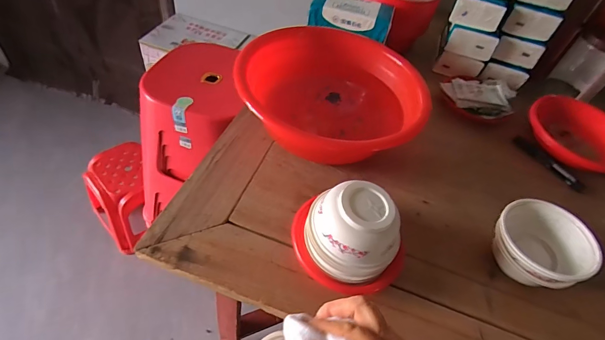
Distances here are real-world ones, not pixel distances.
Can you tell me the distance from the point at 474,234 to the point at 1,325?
138.4 cm

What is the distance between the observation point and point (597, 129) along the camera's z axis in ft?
2.223

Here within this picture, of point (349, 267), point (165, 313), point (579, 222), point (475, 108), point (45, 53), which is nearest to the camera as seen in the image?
point (349, 267)

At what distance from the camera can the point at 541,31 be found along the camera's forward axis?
670 mm

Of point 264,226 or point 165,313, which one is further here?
point 165,313

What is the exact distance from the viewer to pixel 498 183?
1.915ft

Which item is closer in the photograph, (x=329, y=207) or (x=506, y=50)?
(x=329, y=207)

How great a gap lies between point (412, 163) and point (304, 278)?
0.865 feet

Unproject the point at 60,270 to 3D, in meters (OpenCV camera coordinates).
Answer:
(-0.844, 0.350, 1.229)

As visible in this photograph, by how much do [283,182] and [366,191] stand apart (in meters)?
0.154

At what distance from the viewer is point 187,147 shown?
813mm

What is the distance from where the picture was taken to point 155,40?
1.189 meters

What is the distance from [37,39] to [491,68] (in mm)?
1900

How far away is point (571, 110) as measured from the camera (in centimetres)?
70.7

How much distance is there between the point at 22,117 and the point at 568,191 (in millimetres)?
2150

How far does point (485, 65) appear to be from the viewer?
739 millimetres

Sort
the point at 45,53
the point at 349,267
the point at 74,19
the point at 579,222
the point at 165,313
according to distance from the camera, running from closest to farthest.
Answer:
the point at 349,267
the point at 579,222
the point at 165,313
the point at 74,19
the point at 45,53

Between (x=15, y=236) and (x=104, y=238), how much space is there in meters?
0.320

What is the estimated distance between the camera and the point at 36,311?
114.3 centimetres

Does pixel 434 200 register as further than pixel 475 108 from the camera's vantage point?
No

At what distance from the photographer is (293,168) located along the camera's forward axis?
0.543 m

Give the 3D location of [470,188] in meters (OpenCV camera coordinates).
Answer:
(0.272, 0.030, 0.569)

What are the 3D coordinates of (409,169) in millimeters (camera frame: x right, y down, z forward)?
(170, -1, 562)
